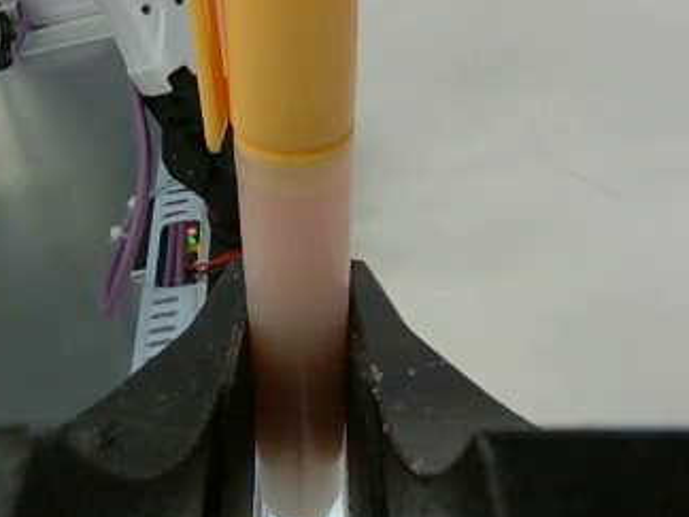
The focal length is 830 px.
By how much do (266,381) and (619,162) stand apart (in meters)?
0.467

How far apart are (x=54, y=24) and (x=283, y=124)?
30.31 inches

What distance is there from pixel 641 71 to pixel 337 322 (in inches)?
21.12

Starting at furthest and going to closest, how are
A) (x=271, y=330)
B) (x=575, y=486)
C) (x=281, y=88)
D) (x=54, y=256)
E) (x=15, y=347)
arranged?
(x=54, y=256), (x=15, y=347), (x=271, y=330), (x=281, y=88), (x=575, y=486)

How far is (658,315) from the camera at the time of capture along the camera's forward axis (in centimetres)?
46.9

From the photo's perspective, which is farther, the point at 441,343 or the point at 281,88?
the point at 441,343

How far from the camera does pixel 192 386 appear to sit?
0.094 meters

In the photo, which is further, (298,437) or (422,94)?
(422,94)

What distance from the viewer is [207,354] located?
10.4 cm

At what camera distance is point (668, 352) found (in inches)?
17.92

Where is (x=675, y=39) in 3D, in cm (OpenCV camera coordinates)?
(24.0, -15.9, 59.8)

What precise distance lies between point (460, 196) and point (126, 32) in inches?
9.50

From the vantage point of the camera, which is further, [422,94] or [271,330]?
[422,94]

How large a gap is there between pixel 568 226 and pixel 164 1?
276 mm

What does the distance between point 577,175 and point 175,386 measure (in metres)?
0.481

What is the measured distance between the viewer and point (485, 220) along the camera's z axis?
533 millimetres

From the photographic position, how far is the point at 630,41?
0.606 metres

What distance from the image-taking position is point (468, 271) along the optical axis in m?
0.513

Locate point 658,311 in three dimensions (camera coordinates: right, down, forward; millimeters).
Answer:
(173, 28, 471)

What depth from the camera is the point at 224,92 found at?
9.7 centimetres

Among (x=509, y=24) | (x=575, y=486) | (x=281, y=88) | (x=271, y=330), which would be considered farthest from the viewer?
(x=509, y=24)

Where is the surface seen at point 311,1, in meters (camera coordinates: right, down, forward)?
(-0.003, -0.025, 0.079)

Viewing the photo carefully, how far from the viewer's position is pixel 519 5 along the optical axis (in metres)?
0.656
